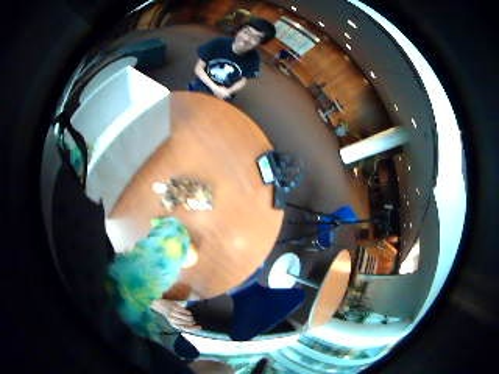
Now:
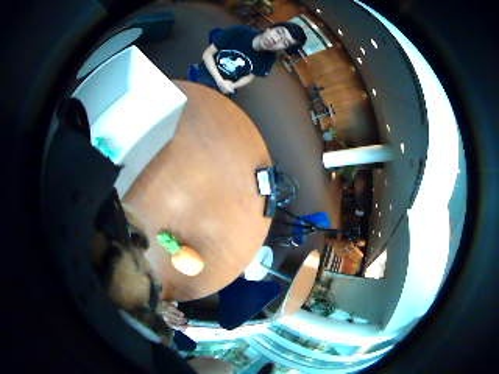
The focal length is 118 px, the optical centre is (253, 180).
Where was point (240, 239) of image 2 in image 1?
[247, 234]
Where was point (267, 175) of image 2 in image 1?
[267, 160]
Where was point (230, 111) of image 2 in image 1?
[224, 109]
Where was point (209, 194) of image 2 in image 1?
[208, 184]
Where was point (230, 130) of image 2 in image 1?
[226, 125]
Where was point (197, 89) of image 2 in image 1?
[191, 95]
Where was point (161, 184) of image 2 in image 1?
[161, 176]
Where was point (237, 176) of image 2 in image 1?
[237, 167]
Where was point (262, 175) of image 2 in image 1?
[263, 161]
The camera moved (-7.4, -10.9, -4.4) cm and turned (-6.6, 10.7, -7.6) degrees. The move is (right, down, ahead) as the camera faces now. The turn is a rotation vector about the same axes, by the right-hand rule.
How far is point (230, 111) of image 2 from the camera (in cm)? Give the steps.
In image 1: (224, 109)
Lens distortion: too large to triangulate
Depth by eye ≈ 51.0 cm
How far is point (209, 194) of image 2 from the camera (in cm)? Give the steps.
In image 1: (208, 184)
Lens distortion: small
Without the rotation = (208, 184) rotated by (6.6, -10.7, 7.6) degrees = (181, 162)
Disparity in y = 162 − 194 = -32 px
Pixels from centre = 162 − 180 = -18 px
Depth = (focal length × move down − pixels from centre × move ahead) / disparity = (118 × (-10.9) − (-18) × (-4.4)) / (-32) = (-1286.2 − 79.2) / (-32) = -1365.4 / (-32) = 42.7 cm
